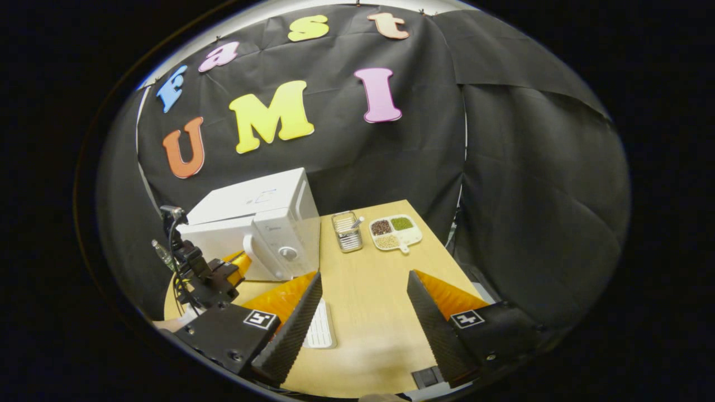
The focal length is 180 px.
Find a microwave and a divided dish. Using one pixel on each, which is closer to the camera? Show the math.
Microwave: pixel (262, 229), depth ≈ 33.4 cm
Divided dish: pixel (395, 231), depth ≈ 57.2 cm
Compare the depths: 33.4 < 57.2
Answer: microwave
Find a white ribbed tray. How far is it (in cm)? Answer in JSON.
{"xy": [320, 326], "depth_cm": 29.8}
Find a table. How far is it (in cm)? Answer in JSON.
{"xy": [368, 301], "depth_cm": 36.6}
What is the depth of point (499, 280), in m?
0.67
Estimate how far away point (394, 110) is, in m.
0.65
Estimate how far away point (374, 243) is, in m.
0.55
